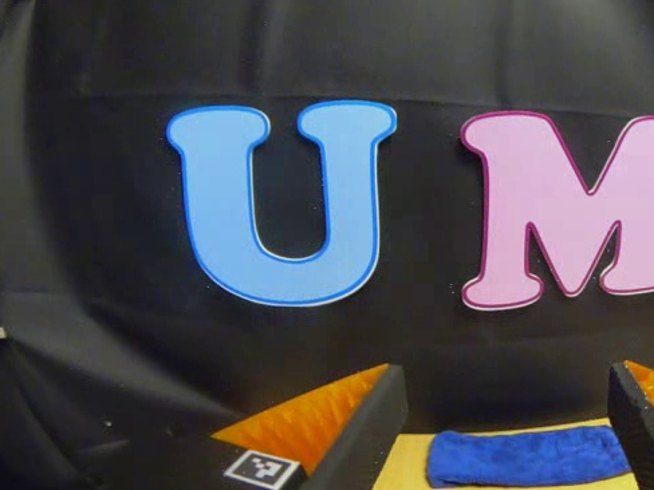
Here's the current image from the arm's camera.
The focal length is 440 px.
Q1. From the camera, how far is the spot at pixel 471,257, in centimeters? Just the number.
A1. 55.4

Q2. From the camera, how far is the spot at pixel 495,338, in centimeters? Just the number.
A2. 58.6

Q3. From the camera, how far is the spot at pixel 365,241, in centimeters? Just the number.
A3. 56.3

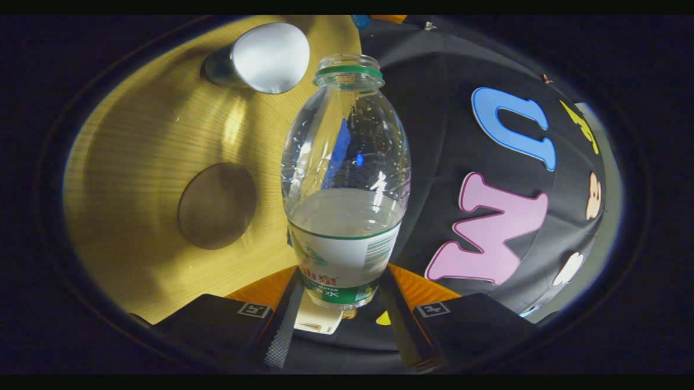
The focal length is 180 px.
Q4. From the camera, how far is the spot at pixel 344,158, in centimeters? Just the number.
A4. 7.6

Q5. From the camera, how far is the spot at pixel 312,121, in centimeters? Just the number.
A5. 7.6

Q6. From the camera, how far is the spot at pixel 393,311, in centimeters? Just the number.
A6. 8.6

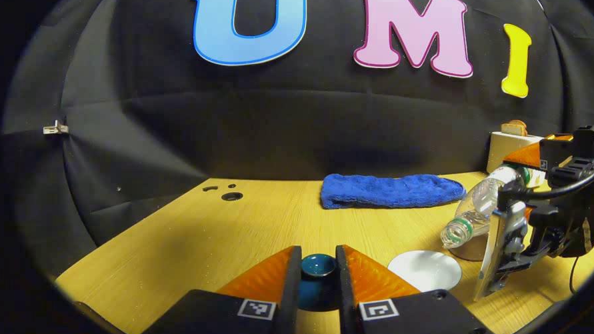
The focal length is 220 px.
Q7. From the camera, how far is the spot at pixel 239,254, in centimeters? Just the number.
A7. 28.6

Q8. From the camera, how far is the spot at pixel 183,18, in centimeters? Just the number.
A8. 36.0

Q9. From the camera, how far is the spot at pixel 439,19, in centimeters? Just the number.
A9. 32.0

